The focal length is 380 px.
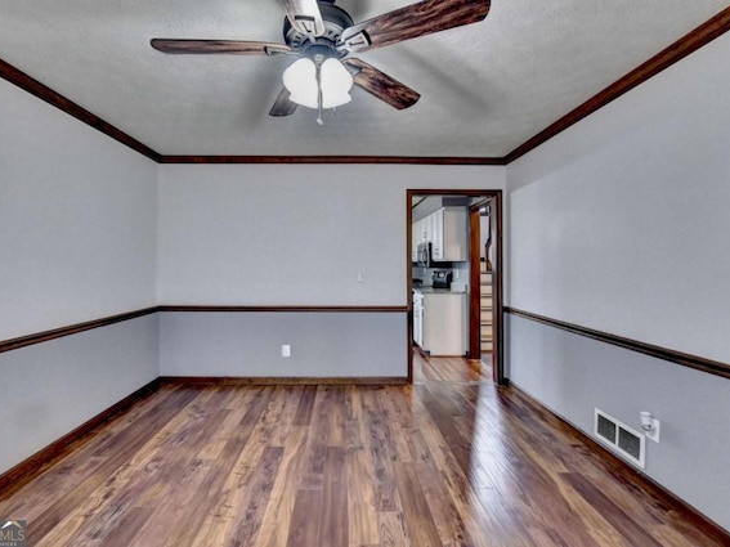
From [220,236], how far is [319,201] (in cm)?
109

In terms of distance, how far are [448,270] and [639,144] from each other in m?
3.90

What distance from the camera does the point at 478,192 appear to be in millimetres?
3996

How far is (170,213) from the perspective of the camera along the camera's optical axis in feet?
12.7

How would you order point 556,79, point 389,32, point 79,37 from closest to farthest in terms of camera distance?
point 389,32 → point 79,37 → point 556,79

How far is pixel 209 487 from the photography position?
2.11 m

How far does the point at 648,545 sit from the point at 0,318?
11.4 ft

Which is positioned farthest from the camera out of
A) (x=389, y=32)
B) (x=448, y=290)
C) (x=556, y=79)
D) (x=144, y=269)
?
(x=448, y=290)

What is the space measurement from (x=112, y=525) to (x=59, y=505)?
403 millimetres

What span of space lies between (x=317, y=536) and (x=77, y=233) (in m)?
2.57

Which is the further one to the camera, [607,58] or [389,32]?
[607,58]

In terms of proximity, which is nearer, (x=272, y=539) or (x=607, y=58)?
(x=272, y=539)

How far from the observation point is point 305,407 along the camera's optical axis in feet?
10.8

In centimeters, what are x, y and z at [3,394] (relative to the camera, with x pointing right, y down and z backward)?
(-202, 67, -207)

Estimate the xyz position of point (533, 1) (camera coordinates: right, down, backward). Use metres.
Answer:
(0.73, -1.17, -1.64)

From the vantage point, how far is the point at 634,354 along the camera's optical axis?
2267mm

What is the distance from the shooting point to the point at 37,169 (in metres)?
2.34

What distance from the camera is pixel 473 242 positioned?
5264mm

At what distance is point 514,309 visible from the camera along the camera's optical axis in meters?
3.85

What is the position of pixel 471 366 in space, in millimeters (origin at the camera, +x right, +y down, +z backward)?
(1332, 1157, -4749)

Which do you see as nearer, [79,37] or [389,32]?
[389,32]

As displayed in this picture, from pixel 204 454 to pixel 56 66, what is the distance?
2503 mm

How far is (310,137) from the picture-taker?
329 cm
